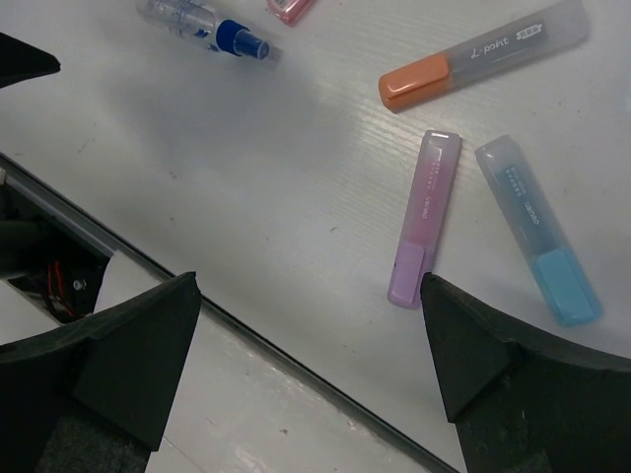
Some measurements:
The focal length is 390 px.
What's the physical length of the blue highlighter at (555, 266)? No need to be exact. Answer: 11 cm
Okay, and how long is the pink highlighter at (441, 147)? No need to be exact. Answer: 12 cm
Now find how far the orange highlighter at (557, 27) is from the blue highlighter at (555, 266). No need to be exact. Answer: 13 cm
